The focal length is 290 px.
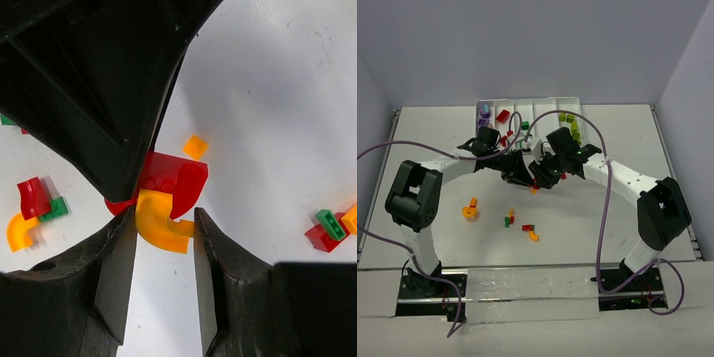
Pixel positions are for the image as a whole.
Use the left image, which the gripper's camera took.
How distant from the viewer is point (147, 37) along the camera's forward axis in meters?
0.082

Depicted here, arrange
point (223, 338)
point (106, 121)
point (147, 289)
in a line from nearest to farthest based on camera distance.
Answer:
point (223, 338) < point (106, 121) < point (147, 289)

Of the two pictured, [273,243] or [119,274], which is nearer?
[119,274]

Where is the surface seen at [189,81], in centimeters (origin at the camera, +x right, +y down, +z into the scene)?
(0.9, -7.9, 23.7)

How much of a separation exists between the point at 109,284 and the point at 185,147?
0.533 ft

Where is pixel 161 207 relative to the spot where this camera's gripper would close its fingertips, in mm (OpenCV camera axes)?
(-1, -4, -11)

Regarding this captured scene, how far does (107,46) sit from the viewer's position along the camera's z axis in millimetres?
85

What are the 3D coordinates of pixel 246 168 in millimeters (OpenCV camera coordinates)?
(57, -8, 245)

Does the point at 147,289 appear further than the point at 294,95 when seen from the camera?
Yes

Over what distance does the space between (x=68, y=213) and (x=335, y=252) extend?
0.238m

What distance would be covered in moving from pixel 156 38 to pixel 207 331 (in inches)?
3.40

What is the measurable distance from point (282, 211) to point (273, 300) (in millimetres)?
223

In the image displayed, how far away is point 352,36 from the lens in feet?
0.723

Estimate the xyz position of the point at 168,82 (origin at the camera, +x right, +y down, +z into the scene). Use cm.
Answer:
(-0.3, -2.9, 8.9)

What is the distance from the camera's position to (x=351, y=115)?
0.754ft

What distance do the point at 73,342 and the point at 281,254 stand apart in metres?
0.221

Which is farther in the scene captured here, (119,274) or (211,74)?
(211,74)

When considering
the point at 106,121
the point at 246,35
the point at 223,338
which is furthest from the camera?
the point at 246,35

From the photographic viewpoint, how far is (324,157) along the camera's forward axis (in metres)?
0.237

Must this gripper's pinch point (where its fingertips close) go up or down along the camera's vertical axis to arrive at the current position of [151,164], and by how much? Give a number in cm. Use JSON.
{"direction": "up", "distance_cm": 2.4}

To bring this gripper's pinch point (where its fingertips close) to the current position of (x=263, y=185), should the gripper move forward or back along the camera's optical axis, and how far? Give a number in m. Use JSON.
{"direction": "forward", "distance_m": 0.097}

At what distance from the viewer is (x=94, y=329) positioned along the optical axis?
76 millimetres

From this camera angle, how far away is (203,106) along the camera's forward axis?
0.787 feet

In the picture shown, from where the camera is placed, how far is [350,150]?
0.769 feet

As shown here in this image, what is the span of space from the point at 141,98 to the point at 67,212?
20.3 centimetres

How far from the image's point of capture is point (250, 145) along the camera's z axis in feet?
0.792

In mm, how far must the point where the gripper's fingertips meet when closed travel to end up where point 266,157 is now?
127
